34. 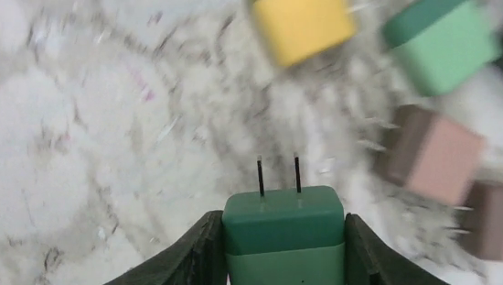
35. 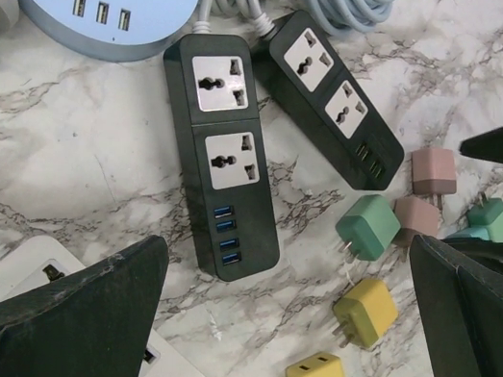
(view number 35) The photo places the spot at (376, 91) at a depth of 0.393 metres.
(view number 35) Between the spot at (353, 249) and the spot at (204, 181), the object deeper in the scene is the spot at (353, 249).
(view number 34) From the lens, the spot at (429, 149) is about 0.184 metres away.
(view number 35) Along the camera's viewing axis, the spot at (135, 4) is 0.263 metres out.
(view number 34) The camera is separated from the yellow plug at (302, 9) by 0.183 metres.
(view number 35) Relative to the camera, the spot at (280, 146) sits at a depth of 0.338 metres.
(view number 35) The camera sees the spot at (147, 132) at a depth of 0.291 metres.
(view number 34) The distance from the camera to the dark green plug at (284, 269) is 0.130 metres.
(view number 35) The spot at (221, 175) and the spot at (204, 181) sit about 0.012 metres from each other.
